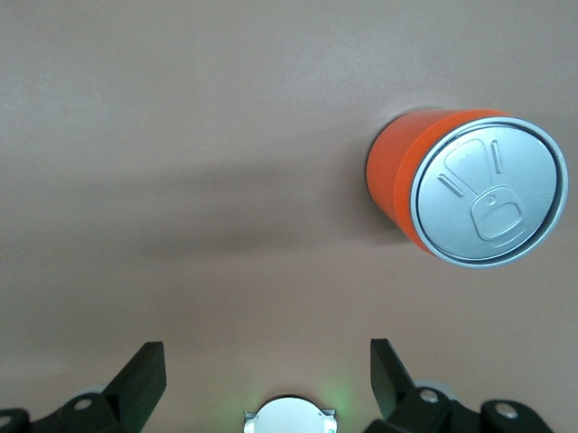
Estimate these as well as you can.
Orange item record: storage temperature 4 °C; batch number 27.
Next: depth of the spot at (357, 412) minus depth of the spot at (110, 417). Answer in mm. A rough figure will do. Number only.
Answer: 612
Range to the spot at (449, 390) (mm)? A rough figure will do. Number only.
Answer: 688
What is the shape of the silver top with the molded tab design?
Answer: Round
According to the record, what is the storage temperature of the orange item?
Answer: The recorded storage temperature of the orange item is 4 °C.
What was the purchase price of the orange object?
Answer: The photo does not show what the orange object cost.
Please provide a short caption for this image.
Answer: Orange can before a robotic gripper
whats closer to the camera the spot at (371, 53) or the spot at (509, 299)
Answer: spot at (371, 53)
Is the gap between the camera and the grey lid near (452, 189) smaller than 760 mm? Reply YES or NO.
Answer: YES
